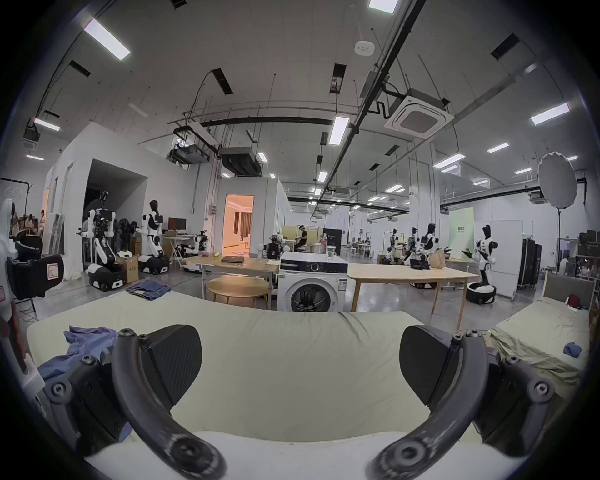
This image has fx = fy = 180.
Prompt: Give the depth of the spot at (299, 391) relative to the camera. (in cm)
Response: about 41.8 centimeters

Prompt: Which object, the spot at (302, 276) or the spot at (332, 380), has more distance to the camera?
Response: the spot at (302, 276)

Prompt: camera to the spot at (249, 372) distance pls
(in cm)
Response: about 47.6 centimeters

